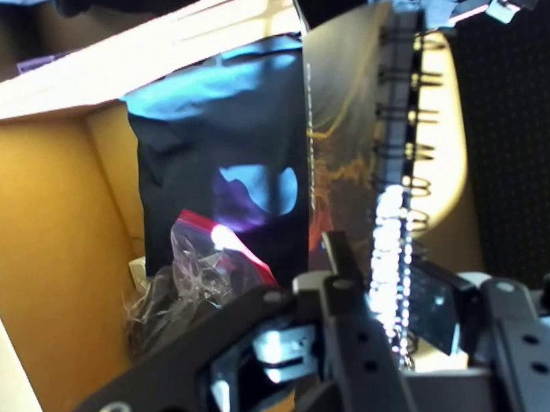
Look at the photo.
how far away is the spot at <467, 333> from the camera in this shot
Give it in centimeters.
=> ~9.8 cm
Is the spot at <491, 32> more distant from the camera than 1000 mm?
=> no
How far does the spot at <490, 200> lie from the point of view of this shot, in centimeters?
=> ~67.9 cm
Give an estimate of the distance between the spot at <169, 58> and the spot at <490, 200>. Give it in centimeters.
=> ~47.5 cm
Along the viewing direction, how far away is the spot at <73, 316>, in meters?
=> ~0.482 m
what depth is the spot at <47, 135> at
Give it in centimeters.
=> ~52.7 cm
